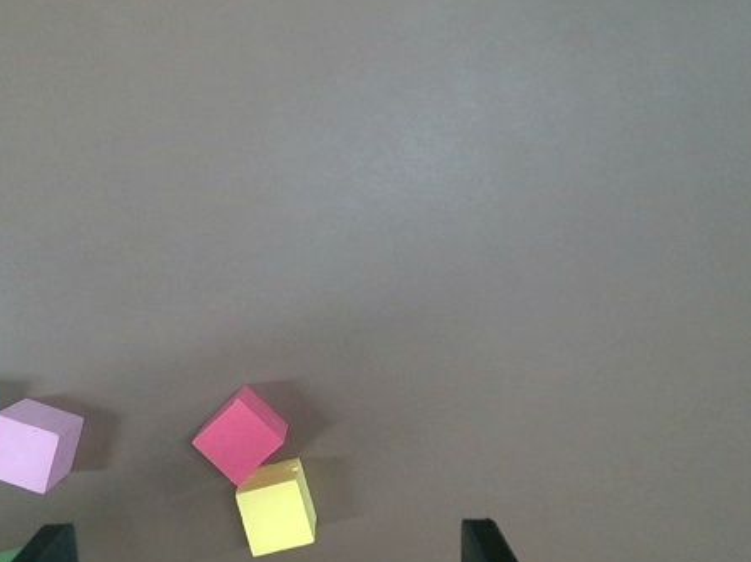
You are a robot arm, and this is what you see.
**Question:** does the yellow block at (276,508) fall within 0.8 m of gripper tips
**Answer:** yes

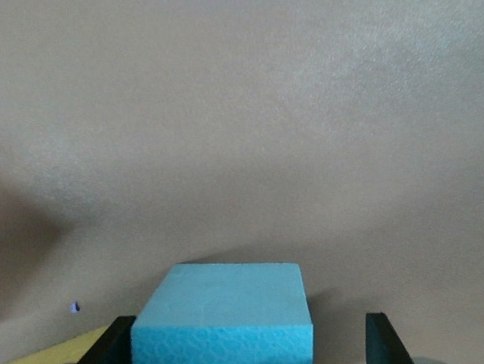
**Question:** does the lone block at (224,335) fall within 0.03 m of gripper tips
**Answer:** no

